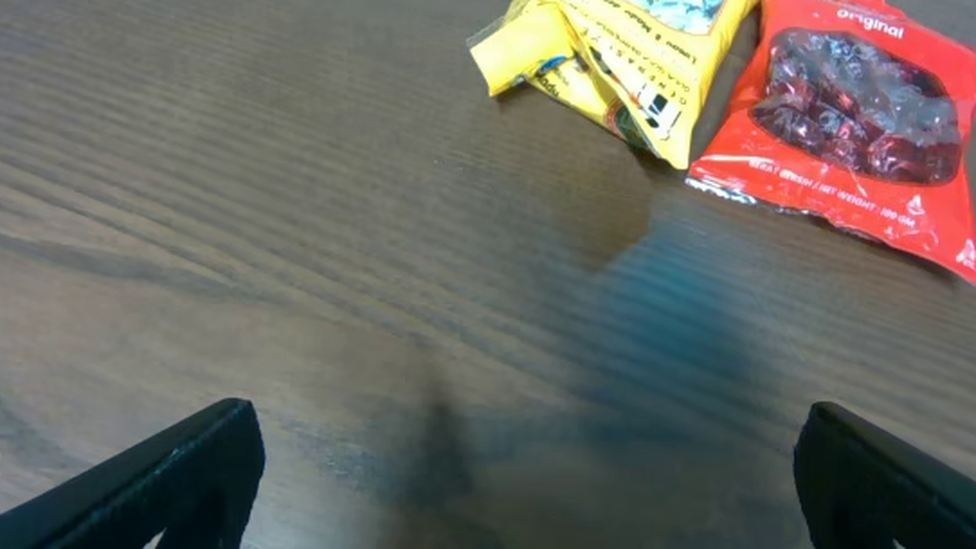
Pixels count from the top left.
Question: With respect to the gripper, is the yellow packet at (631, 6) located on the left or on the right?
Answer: right

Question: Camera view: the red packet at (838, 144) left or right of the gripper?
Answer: right

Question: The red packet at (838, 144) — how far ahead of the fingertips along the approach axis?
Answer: 0.148 meters

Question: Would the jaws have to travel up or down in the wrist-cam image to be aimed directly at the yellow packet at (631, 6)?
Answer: up

